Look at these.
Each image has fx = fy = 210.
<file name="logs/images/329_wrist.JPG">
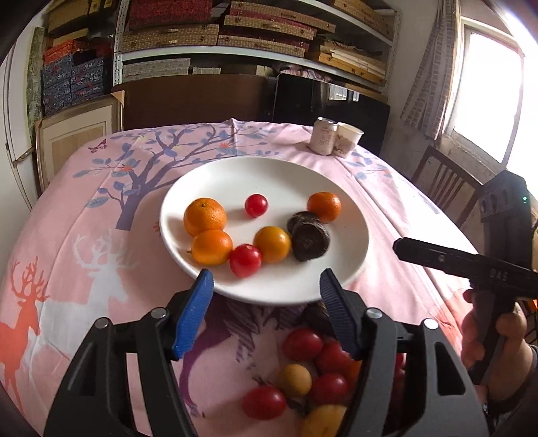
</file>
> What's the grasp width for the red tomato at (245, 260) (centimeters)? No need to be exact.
The red tomato at (245, 260) measures 3 cm across.
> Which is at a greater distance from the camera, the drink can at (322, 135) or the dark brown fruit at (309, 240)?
Looking at the drink can at (322, 135) and the dark brown fruit at (309, 240), the one further back is the drink can.
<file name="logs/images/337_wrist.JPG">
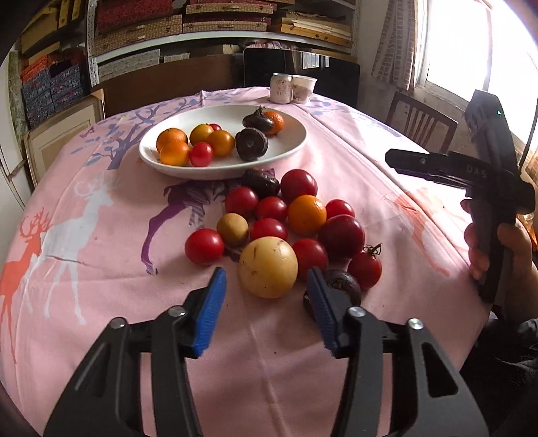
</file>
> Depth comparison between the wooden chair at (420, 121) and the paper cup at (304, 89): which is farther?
Of the wooden chair at (420, 121) and the paper cup at (304, 89), the more remote from the camera is the wooden chair.
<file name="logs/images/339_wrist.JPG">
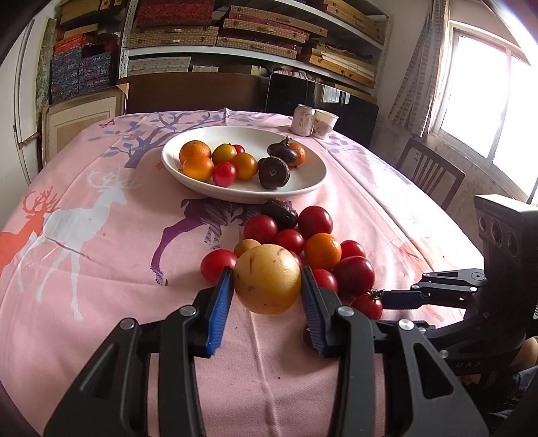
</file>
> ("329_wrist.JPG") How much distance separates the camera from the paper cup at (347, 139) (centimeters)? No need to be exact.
Along the camera's viewing axis, the paper cup at (347, 139) is 48 cm out.
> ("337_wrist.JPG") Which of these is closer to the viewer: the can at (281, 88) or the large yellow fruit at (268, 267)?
Measured from the camera, the closer of the can at (281, 88) and the large yellow fruit at (268, 267) is the large yellow fruit.
